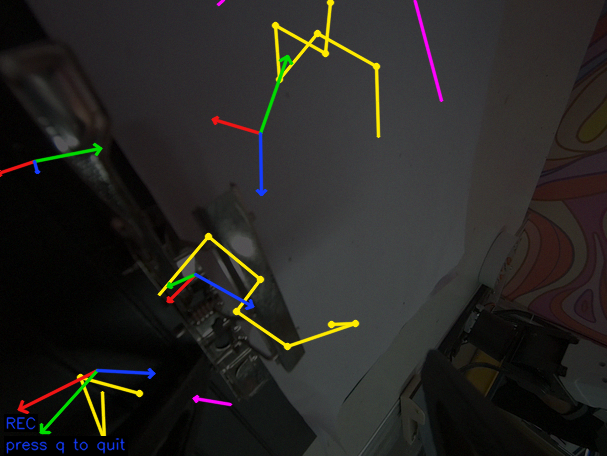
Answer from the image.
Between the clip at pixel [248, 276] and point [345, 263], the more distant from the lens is point [345, 263].
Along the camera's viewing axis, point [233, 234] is 62 millimeters out.
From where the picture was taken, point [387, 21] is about 94 millimeters away.
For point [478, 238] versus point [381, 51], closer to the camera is point [381, 51].
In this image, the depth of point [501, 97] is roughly 203 millimeters.
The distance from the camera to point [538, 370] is 350 millimeters.
